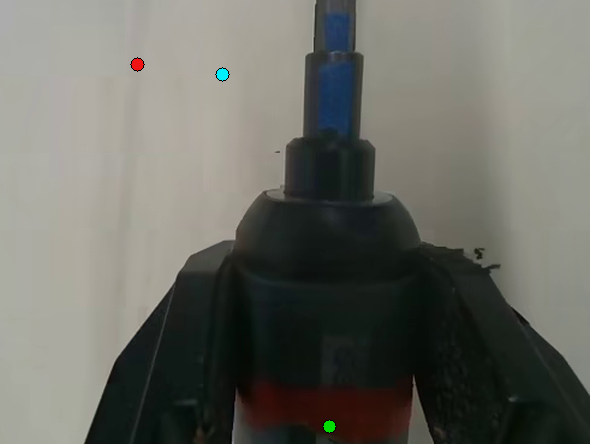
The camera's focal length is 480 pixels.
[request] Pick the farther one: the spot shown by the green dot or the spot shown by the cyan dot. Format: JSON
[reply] {"estimate": "spot shown by the cyan dot"}
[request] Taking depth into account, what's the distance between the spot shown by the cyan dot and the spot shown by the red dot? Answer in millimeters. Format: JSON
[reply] {"estimate_mm": 35}
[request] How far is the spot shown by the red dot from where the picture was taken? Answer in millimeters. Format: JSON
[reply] {"estimate_mm": 162}
